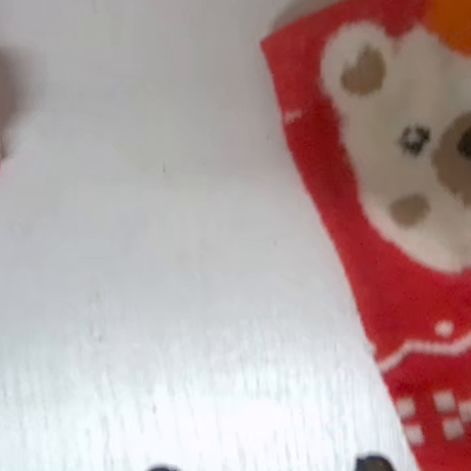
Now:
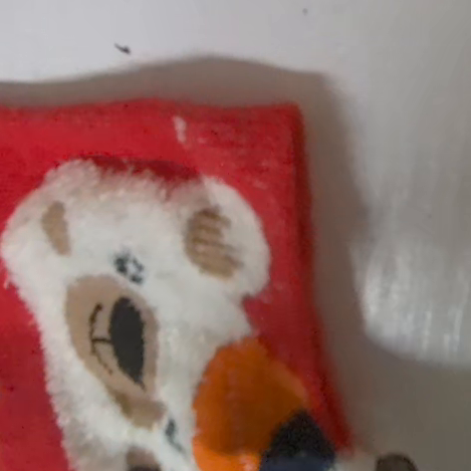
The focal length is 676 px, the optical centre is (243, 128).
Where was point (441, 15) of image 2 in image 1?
[3, 311]
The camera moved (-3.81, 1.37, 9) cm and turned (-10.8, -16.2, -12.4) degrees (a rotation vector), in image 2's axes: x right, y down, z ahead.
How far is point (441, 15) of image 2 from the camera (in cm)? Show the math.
In image 1: (3, 311)
Lens distortion: small, but non-square pixels can throw off triangulation
Depth by eye: about 8.3 cm
